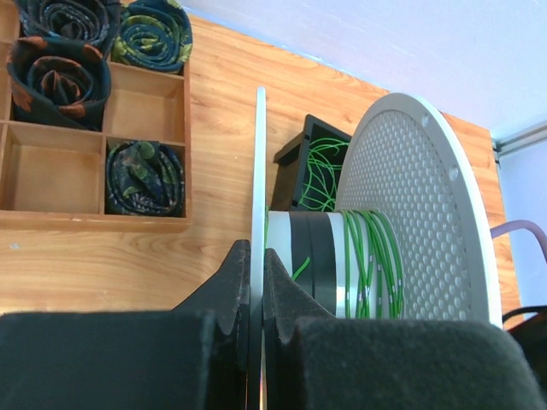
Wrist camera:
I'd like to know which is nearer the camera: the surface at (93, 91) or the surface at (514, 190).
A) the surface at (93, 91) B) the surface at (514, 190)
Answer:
A) the surface at (93, 91)
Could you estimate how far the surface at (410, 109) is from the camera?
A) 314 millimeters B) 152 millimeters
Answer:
B) 152 millimeters
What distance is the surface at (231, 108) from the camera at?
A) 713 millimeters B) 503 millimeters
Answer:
B) 503 millimeters
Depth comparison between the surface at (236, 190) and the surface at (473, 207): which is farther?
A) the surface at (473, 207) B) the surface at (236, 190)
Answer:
B) the surface at (236, 190)
